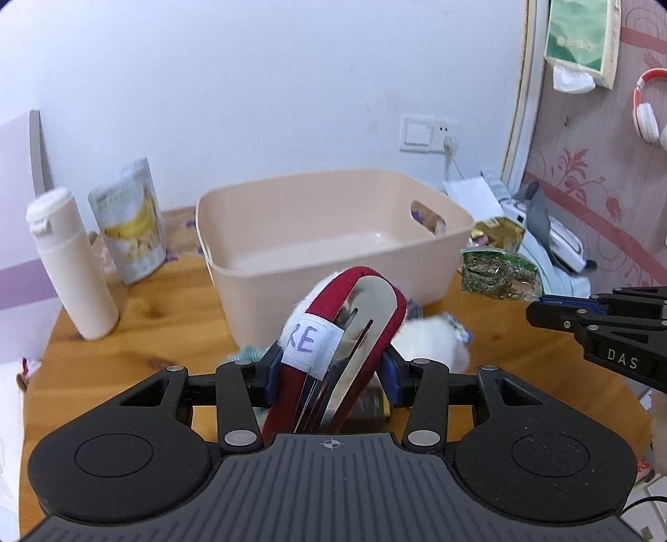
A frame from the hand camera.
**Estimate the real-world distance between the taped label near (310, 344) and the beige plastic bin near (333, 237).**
Approx. 0.361m.

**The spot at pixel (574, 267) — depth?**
Approx. 0.528m.

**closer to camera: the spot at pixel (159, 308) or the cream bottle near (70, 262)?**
The cream bottle near (70, 262).

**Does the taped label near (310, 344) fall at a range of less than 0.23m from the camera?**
Yep.

